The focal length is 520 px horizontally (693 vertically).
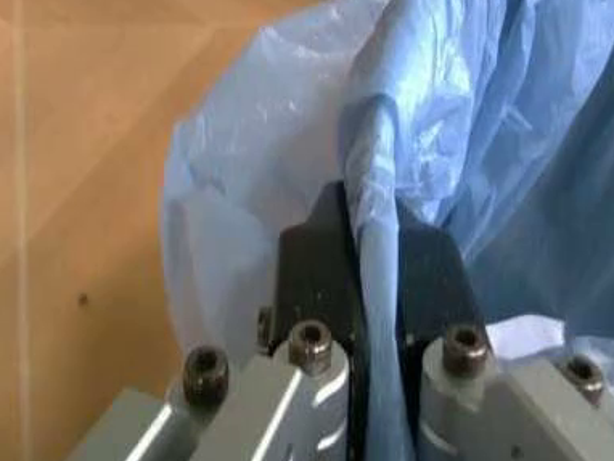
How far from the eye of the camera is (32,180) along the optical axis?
1.467 ft

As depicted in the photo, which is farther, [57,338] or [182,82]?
[182,82]

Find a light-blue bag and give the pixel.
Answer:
[558,68]

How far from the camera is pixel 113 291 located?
419mm

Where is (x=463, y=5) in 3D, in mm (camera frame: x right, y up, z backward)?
(47, 50, -151)

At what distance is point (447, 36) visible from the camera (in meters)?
0.149

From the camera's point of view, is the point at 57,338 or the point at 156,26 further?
the point at 156,26

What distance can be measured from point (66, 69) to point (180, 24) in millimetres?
132

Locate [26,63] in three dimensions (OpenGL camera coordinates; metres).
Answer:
(-0.274, 0.123, -0.505)

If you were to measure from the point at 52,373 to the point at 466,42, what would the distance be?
343 millimetres

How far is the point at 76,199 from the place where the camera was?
1.473 feet

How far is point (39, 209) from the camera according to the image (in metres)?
0.436

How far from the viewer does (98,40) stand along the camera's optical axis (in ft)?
1.784

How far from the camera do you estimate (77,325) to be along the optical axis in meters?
0.399

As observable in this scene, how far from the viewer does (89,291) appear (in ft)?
1.358

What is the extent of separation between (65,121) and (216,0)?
22.4 cm

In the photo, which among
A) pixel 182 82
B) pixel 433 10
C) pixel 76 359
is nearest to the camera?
pixel 433 10

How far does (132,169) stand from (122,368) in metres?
0.149
